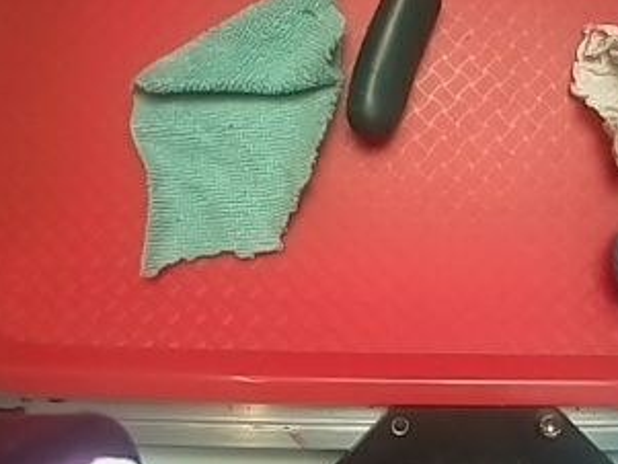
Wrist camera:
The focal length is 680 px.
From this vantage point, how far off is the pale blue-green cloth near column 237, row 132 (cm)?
I'd say 27.1 centimeters.
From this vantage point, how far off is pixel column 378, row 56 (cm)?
I'd say 25.2 centimeters.
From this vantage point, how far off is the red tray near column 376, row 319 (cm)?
I'd say 26.5 centimeters.
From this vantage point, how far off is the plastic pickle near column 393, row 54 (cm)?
I'd say 25.2 centimeters.
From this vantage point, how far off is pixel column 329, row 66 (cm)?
I'd say 26.4 centimeters.
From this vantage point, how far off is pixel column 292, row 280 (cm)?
I'd say 27.0 centimeters.
